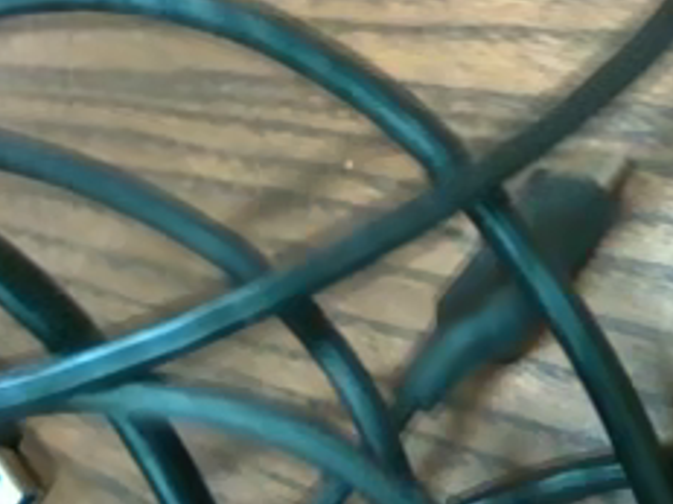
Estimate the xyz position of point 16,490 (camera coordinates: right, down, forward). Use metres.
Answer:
(-0.052, 0.039, 0.157)

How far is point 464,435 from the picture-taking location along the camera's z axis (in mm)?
122

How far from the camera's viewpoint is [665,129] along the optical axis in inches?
4.64

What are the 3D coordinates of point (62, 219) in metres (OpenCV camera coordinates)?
(-0.047, -0.005, 0.172)

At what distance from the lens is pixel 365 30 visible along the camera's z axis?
5.78 inches

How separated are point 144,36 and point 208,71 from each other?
1.7 cm

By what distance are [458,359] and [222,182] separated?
2.07 inches

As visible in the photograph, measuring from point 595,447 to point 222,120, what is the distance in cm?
8.1

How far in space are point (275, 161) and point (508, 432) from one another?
5.8 cm

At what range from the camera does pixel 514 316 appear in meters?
0.12

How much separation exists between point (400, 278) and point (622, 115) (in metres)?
0.04

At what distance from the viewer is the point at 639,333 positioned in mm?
113

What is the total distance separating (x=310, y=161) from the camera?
0.481ft

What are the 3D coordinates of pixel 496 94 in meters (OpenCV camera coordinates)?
(0.023, -0.022, 0.132)

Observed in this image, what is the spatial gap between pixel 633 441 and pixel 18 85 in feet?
0.45

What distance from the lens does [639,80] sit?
121 millimetres

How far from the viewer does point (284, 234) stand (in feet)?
0.48

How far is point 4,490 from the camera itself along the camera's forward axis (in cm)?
15.8
